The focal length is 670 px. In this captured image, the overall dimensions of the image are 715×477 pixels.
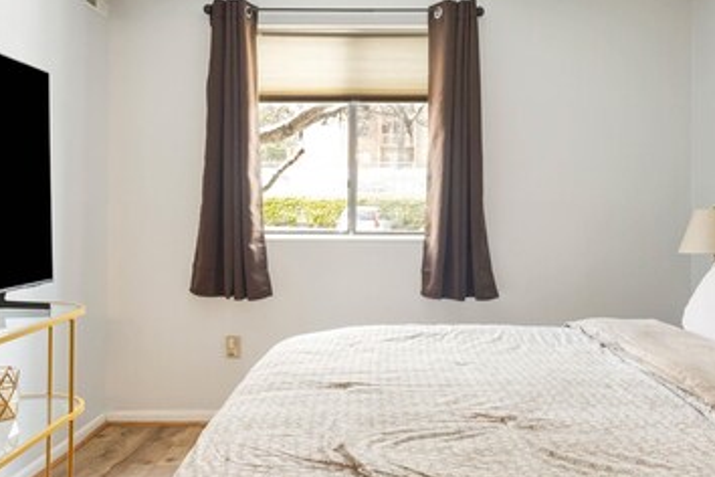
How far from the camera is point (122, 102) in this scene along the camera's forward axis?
378 cm

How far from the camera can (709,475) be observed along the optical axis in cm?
122

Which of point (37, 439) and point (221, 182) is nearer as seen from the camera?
point (37, 439)

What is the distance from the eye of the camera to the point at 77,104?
3428mm

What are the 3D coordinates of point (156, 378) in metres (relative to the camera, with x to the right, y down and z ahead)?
(-1.12, 0.78, 3.82)

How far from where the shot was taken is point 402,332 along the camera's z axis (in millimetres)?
2494

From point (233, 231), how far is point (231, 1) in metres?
1.25

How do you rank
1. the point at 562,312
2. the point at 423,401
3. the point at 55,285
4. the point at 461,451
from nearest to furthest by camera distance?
1. the point at 461,451
2. the point at 423,401
3. the point at 55,285
4. the point at 562,312

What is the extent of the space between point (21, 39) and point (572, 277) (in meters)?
2.99

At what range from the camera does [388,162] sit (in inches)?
155

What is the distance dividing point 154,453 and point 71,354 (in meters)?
1.12

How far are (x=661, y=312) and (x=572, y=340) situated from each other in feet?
5.44

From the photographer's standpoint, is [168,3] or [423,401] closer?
[423,401]

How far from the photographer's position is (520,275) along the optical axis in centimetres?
377

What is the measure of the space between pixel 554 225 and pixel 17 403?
108 inches

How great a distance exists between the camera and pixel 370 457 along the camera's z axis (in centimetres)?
133

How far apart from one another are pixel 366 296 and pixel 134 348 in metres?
1.33

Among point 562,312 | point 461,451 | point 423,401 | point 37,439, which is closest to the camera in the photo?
point 461,451

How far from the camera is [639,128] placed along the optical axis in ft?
12.2

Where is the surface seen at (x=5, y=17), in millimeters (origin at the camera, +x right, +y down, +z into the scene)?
(-1437, -905, 2764)

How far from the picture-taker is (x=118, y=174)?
380cm

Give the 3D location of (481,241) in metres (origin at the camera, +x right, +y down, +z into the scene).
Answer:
(0.68, 0.01, 3.63)
